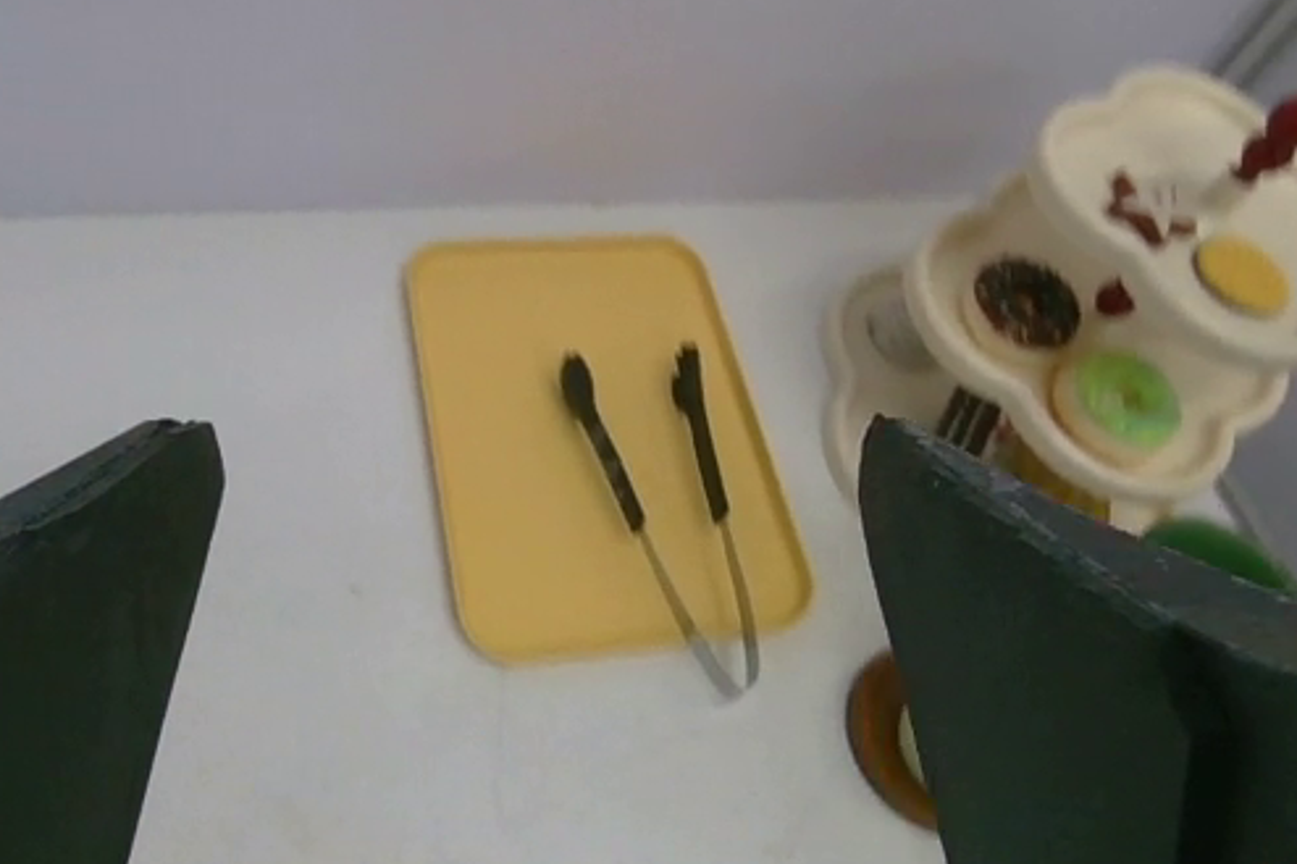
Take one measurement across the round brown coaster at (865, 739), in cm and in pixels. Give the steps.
True size: about 8.1 cm
Edges: (865, 667), (902, 815)
Apparent size = sqrt((902 - 865)^2 + (815 - 667)^2) = 153 px
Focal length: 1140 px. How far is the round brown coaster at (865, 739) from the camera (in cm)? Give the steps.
Depth = focal length * true size / apparent size = 1140 * 8.1 / 153 = 60.4 cm
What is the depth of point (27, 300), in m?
0.74
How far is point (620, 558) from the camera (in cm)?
69.5
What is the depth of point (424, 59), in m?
0.73
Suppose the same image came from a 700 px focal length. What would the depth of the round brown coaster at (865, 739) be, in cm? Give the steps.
Depth = focal length * true size / apparent size = 700 * 8.1 / 153 = 37.1 cm
